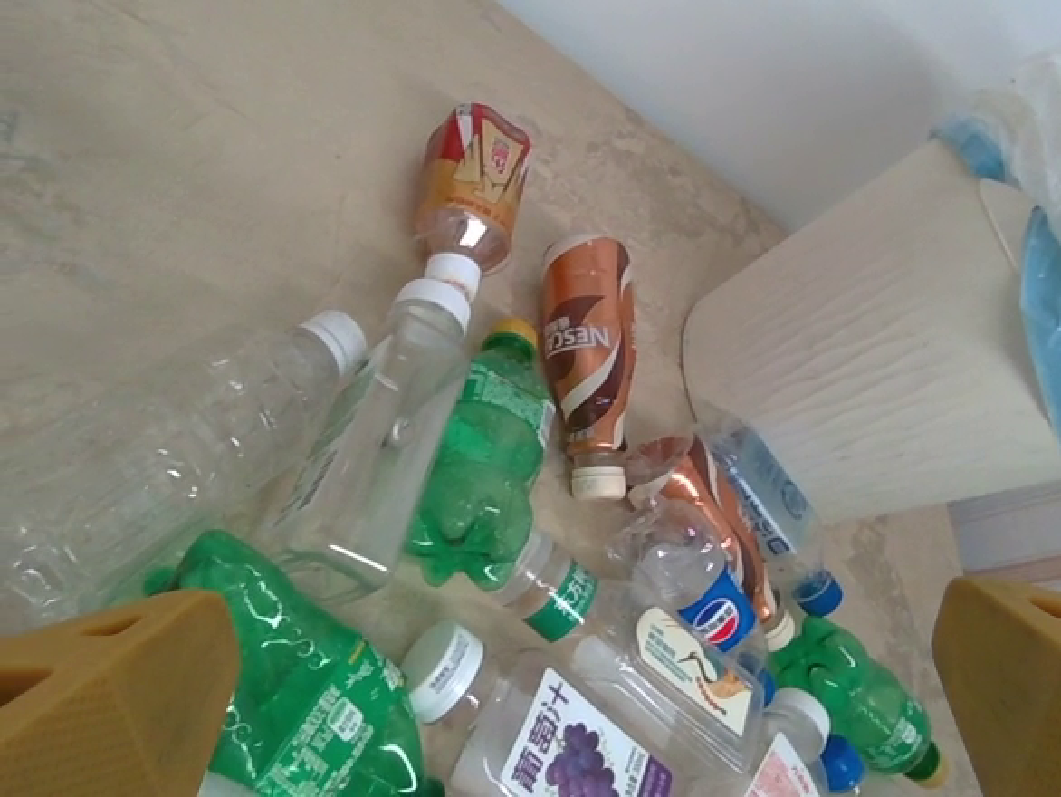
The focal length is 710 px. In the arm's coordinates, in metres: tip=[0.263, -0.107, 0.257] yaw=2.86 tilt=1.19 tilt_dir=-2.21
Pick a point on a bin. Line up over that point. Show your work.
Bin: pixel (868, 363)
Where the gripper would land: (116, 744)
Offset right in the image ≈ 0.317 m
Offset up in the image ≈ 0.225 m
Image right, in the arm's axes = (cos(yaw), sin(yaw)) = (cos(2.86), sin(2.86)) = (-0.961, 0.278)
Image up, in the arm's axes = (-sin(yaw), cos(yaw)) = (-0.278, -0.961)
Move = offset right · image right + offset up · image up = 0.317 · (-0.961, 0.278) + 0.225 · (-0.278, -0.961) = (-0.367, -0.128) m
Goal = tip + move = (0.263, -0.107) + (-0.367, -0.128) = (-0.104, -0.235) m
Length of the move = √((-0.367)² + (-0.128)²) = 0.389 m
Lined up to begin with (within 0.02 m)? 0.389 ≥ 0.02, so no
